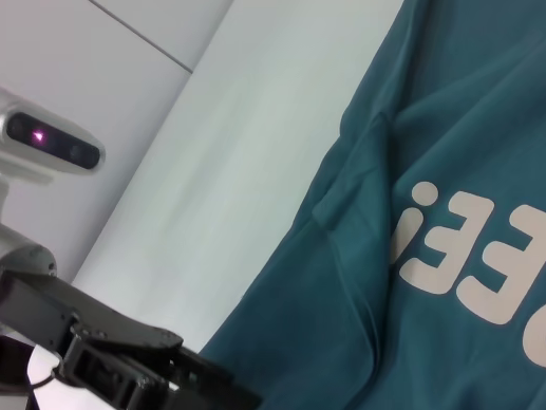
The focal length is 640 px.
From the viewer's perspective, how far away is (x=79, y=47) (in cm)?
76.0

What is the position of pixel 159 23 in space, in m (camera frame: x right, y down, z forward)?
(-0.139, -0.223, 0.797)

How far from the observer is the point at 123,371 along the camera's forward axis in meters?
0.313

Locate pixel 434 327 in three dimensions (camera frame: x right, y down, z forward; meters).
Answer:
(0.075, 0.057, 0.297)

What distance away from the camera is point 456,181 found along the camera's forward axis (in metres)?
0.331

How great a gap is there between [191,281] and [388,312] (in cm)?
24.6

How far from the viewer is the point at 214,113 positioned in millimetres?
687

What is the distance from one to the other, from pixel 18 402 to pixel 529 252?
1705 millimetres

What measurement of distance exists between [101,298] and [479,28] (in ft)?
1.553

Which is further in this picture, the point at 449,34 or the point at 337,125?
the point at 337,125

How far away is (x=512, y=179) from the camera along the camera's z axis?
12.00 inches

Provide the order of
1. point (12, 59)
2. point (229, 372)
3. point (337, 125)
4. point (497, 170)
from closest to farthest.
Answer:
point (497, 170), point (229, 372), point (337, 125), point (12, 59)

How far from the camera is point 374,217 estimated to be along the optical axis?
0.354m

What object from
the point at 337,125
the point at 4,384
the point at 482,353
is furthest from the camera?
the point at 4,384

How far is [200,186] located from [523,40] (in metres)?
0.351

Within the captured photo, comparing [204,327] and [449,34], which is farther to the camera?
[204,327]

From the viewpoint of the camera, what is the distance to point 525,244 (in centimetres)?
28.2

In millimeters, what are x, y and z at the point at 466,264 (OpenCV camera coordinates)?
(92, 28, 302)

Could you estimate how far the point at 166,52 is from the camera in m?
0.808

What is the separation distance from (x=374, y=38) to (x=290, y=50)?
133 millimetres

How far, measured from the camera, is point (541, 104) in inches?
12.02

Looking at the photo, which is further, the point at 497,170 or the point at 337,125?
the point at 337,125

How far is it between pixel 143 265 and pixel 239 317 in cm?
25.3
